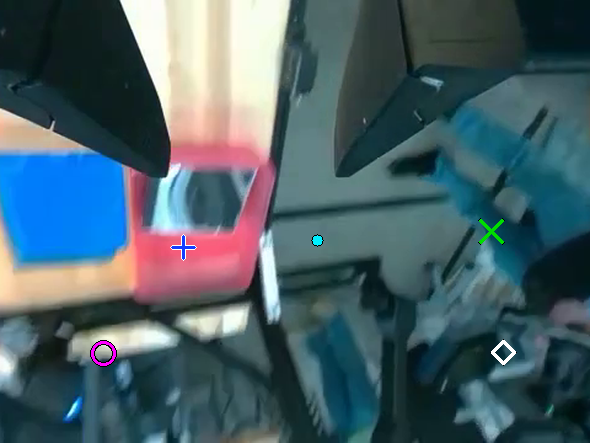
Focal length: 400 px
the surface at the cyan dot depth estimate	7.0 feet.
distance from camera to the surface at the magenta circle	2.6 feet.
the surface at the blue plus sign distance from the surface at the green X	4.3 feet.
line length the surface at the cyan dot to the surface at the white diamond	4.1 feet.
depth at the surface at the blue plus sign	2.2 feet.
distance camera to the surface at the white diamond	7.5 feet.
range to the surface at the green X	5.2 feet.
